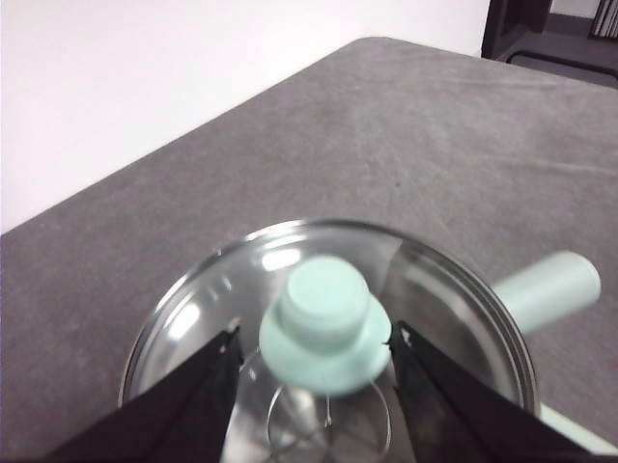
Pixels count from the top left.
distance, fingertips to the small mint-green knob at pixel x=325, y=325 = 21 mm.
